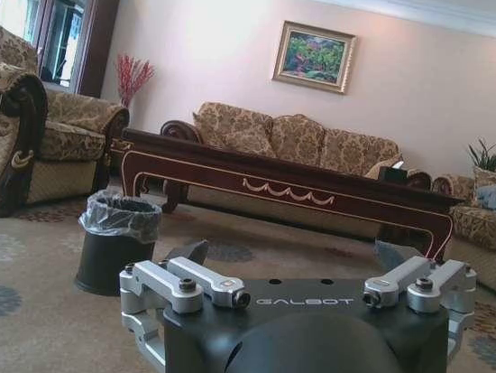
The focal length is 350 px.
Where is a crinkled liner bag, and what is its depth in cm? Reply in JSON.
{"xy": [114, 214], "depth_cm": 103.2}
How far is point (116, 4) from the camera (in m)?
3.721
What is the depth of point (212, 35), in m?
3.787
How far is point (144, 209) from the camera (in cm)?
125.5
